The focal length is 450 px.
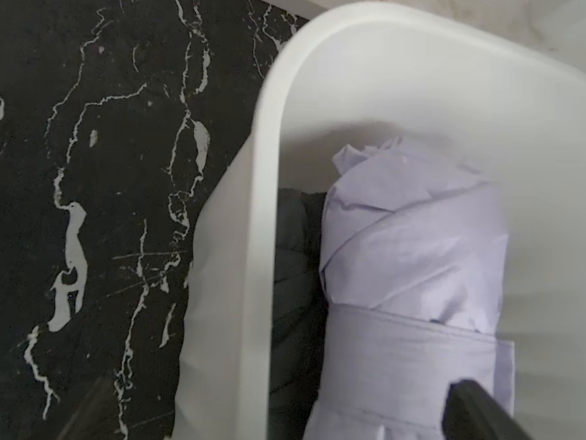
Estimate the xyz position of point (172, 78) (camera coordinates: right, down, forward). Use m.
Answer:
(-0.066, -0.073, 0.237)

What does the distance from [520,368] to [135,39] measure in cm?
23.6

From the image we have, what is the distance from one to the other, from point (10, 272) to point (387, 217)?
15.8 cm

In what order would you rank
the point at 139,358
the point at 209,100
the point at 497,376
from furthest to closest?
1. the point at 209,100
2. the point at 139,358
3. the point at 497,376

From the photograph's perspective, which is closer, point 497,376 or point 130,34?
point 497,376

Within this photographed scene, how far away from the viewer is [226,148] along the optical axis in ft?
0.797

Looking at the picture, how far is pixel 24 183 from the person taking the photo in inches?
7.89

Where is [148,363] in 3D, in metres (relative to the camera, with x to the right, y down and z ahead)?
(-0.065, 0.058, 0.212)

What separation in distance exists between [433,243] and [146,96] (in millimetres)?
161

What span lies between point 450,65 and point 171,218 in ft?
0.478

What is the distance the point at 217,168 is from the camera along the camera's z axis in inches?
9.44

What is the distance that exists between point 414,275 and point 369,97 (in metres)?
0.059

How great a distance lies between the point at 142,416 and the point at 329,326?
0.329 ft

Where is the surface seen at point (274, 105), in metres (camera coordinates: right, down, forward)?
(-0.005, -0.026, 0.104)

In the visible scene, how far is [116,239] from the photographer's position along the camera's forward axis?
214mm

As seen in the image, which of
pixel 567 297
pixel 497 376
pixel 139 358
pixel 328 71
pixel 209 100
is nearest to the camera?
pixel 328 71

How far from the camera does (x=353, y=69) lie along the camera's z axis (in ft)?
0.464

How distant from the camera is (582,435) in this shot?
0.603 ft

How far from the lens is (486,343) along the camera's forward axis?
0.501ft

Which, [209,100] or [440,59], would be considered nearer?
[440,59]

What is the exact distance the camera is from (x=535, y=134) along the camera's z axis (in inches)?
6.75

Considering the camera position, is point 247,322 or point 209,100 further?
point 209,100

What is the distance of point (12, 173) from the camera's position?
19.9 cm
